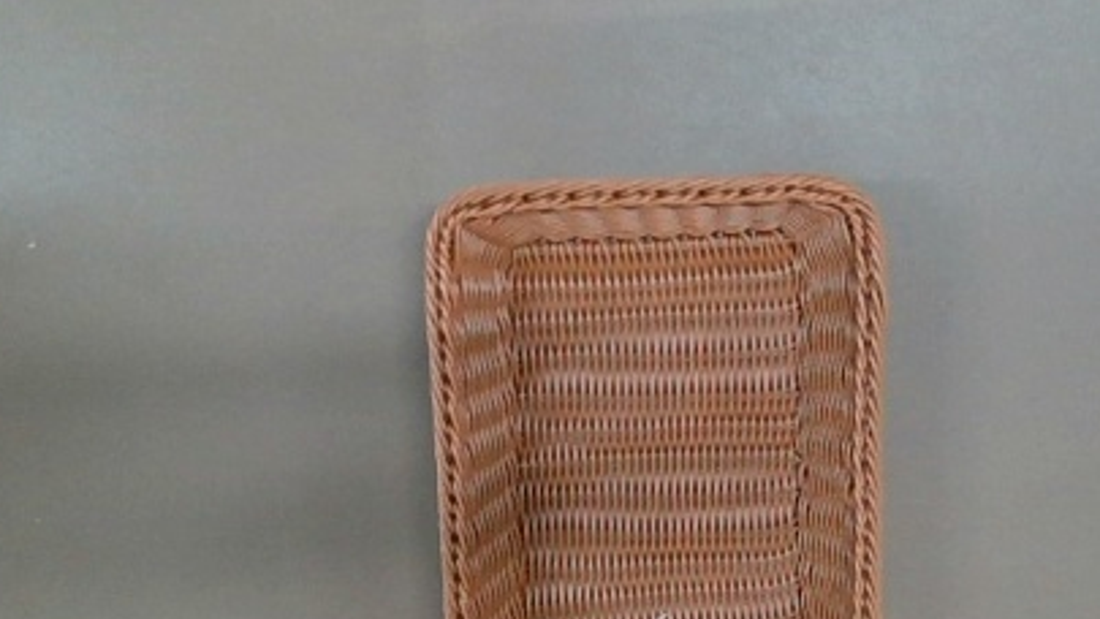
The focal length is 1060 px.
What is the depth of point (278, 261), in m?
0.61
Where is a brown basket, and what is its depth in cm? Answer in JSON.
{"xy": [658, 351], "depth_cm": 61.6}
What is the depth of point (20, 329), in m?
0.62
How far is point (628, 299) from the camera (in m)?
0.61
